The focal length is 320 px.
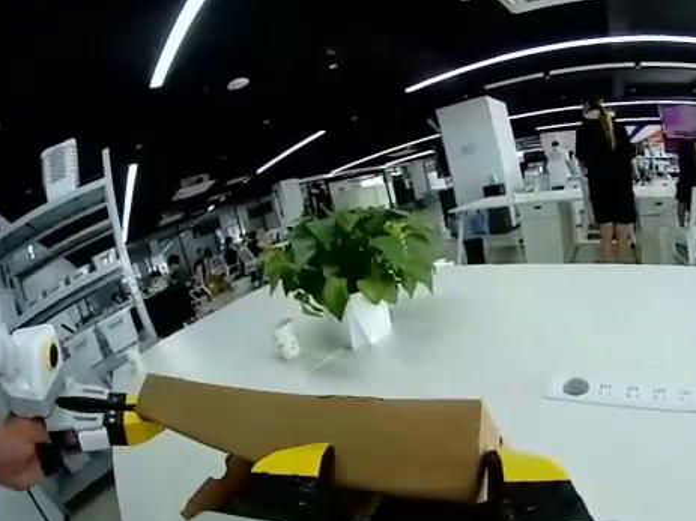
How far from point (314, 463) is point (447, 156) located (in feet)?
19.412

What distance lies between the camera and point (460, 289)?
2.809ft

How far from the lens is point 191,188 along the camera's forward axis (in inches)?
219.34

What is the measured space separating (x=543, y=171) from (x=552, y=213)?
2.735 meters

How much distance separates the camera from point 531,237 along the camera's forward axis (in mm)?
2724

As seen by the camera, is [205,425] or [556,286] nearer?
[205,425]

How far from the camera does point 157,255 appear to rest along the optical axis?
5664 mm

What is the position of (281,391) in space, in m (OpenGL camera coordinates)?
(-0.139, -0.253, -0.585)

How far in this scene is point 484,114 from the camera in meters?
4.735

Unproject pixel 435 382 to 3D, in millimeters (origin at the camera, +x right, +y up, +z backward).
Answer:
(137, -195, -467)

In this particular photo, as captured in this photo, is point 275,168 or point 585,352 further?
point 275,168

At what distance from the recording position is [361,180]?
6.149 metres

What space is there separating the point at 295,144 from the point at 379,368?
567.4 cm

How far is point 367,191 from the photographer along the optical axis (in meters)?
6.124

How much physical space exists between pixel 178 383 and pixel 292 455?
0.171 m

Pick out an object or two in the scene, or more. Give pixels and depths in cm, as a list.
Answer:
- white power strip [641,395]: 24.7 cm
- long brown cardboard shoe-box lid [320,433]: 11.9 cm
- leafy potted plant [355,268]: 60.6 cm

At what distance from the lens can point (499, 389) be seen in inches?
15.41
